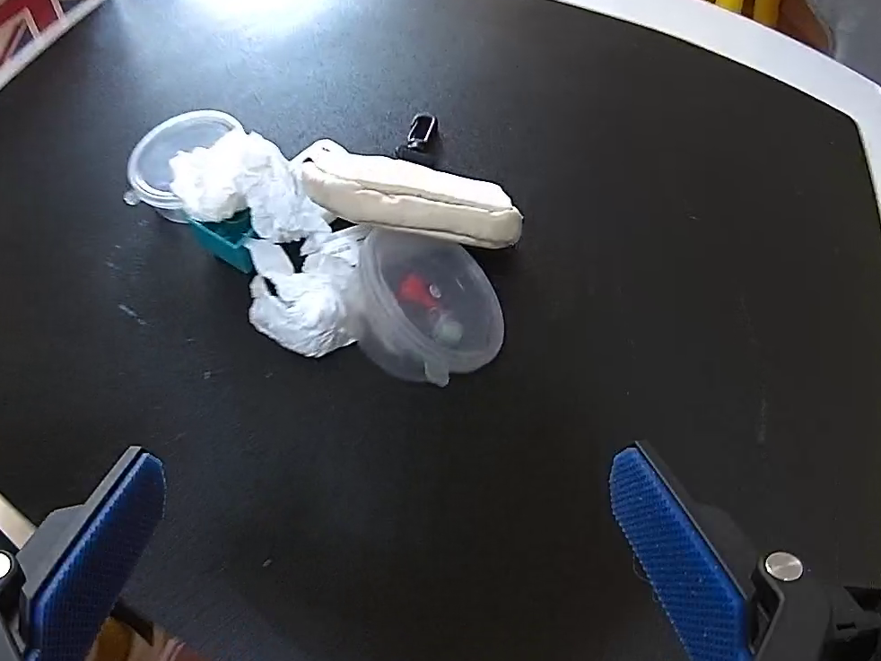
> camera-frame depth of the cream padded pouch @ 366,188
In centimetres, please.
18.6
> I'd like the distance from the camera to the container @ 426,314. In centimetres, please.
19.7
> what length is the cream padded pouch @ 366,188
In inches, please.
3.2
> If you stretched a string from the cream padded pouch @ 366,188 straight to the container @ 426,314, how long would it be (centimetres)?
4.9
